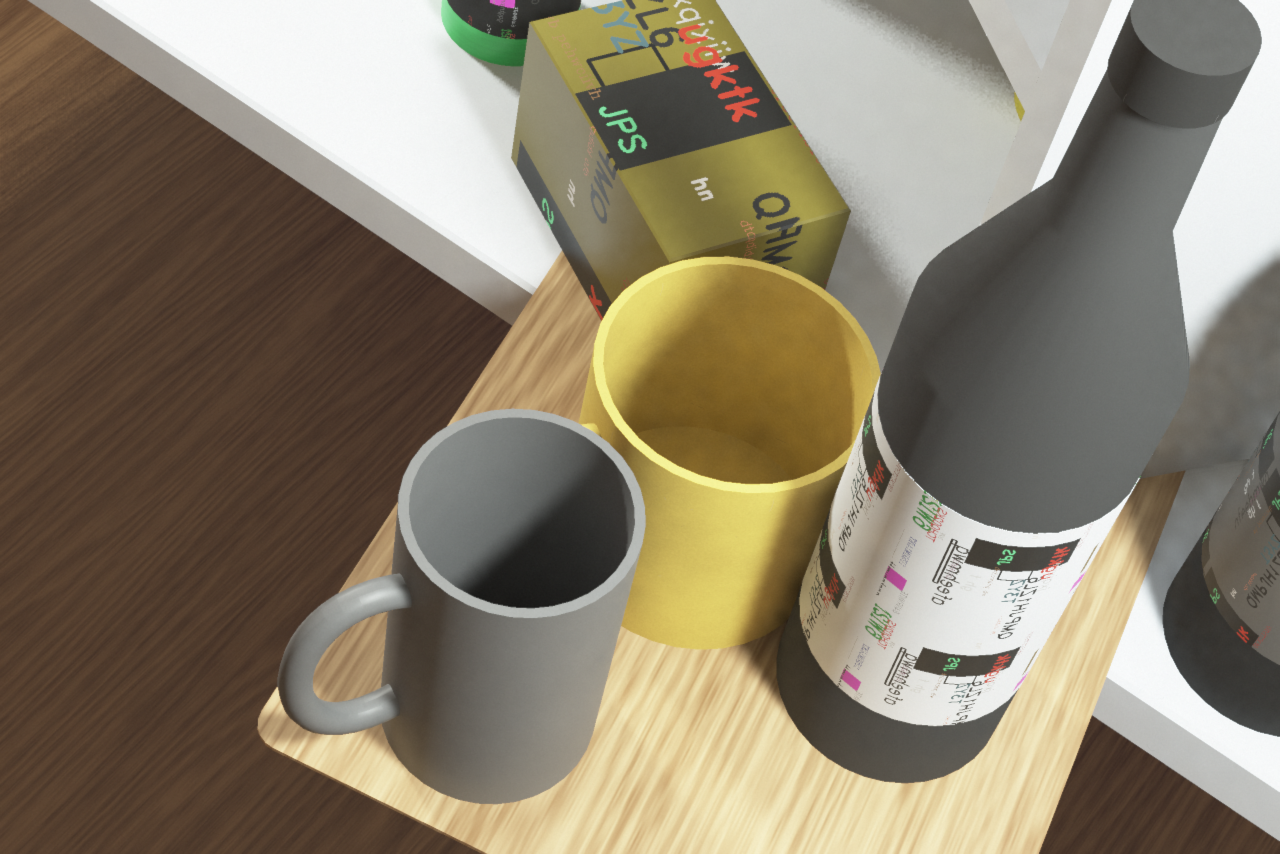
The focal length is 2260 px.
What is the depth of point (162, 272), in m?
1.75
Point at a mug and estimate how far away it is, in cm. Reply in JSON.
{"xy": [469, 657], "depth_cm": 62.9}
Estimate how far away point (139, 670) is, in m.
1.55
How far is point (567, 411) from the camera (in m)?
0.79
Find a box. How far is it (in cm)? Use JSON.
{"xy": [665, 148], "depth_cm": 76.8}
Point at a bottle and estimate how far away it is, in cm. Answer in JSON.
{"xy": [1012, 420], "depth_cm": 57.0}
